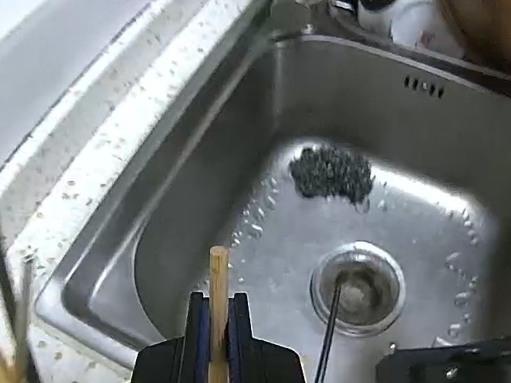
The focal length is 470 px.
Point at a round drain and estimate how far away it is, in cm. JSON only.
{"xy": [357, 289], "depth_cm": 53.7}
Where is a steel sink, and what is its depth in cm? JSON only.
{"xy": [466, 133], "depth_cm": 47.8}
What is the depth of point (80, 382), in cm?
28.6
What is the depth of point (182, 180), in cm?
40.7
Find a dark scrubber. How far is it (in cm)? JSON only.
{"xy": [331, 175], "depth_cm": 56.8}
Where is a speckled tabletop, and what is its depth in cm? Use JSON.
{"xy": [144, 102], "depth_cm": 41.8}
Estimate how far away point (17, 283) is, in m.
0.328
